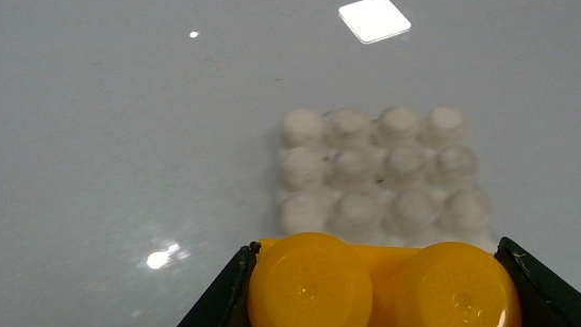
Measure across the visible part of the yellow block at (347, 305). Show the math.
Real size ≈ 5.3 cm
Opposite edges: (248, 299), (520, 318)
Apparent size = √((520 − 248)² + (318 − 299)²) = 273 px
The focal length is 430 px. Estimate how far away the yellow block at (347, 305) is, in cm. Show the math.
Depth = focal length × real size ÷ apparent size = 430 × 5.3 ÷ 273 = 8.3 cm
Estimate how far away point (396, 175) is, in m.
0.25
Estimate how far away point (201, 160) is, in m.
0.29
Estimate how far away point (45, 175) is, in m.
0.28
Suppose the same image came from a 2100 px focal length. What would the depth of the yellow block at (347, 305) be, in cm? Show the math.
Depth = focal length × real size ÷ apparent size = 2100 × 5.3 ÷ 273 = 40.8 cm
